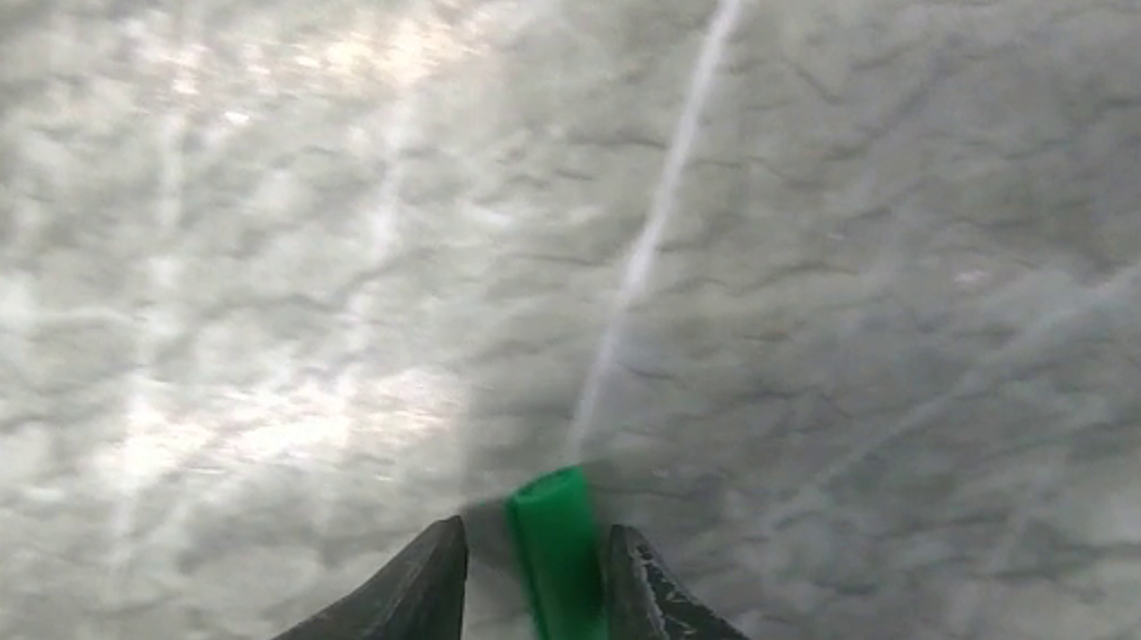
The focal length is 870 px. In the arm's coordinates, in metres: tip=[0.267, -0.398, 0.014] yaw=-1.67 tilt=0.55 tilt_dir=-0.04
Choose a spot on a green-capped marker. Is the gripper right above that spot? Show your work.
Green-capped marker: at (552, 512)
Spot straight below the gripper: (536, 544)
Error right in the image ≈ 0.003 m
Error up in the image ≈ 0.006 m
Image right, in the arm's axes = (cos(yaw), sin(yaw)) = (cos(-1.67), sin(-1.67)) = (-0.099, -0.995)
Image up, in the arm's axes = (-sin(yaw), cos(yaw)) = (0.995, -0.099)
Move = error right × image right + error up × image up = 0.003 × (-0.099, -0.995) + 0.006 × (0.995, -0.099) = (0.006, -0.004) m
New position = tip + move = (0.267, -0.398) + (0.006, -0.004) = (0.273, -0.402) m
Distance to move = √(0.006² + (-0.004)²) = 0.007 m
Lined up (within 0.02 m)? 0.007 < 0.02, so yes
